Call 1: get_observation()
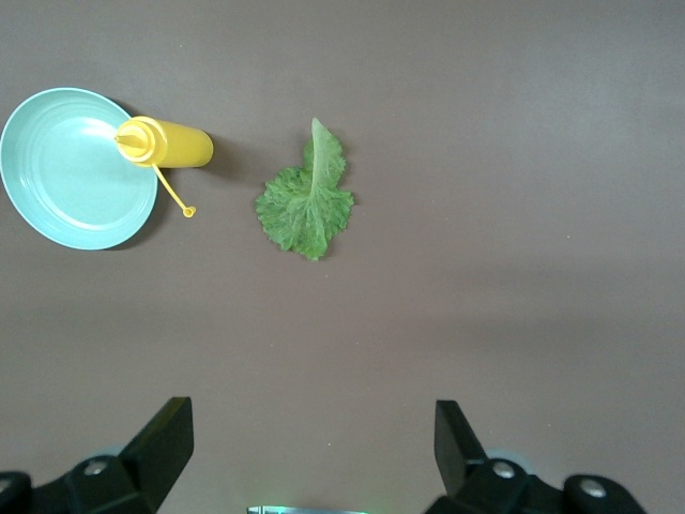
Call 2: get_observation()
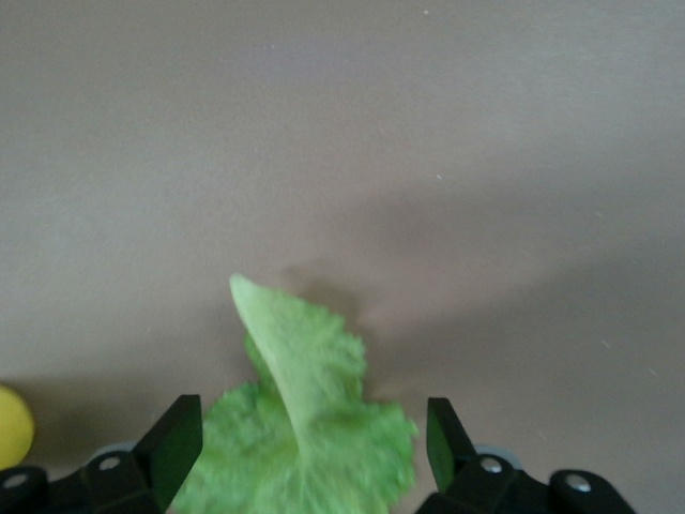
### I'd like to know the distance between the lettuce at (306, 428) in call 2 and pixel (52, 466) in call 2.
Around 0.140 m.

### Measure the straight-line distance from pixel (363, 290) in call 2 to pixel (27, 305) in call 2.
Around 0.164 m.

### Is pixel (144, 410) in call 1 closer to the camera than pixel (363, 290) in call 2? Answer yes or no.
No.

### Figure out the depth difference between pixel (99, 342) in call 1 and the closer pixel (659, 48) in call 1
Around 0.109 m.

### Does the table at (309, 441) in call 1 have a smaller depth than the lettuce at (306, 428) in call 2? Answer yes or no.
No.

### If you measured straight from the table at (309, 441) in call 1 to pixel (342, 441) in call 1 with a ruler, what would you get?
Around 0.050 m.

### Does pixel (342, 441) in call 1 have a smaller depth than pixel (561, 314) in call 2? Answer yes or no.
No.

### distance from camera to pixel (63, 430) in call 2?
Around 0.209 m.

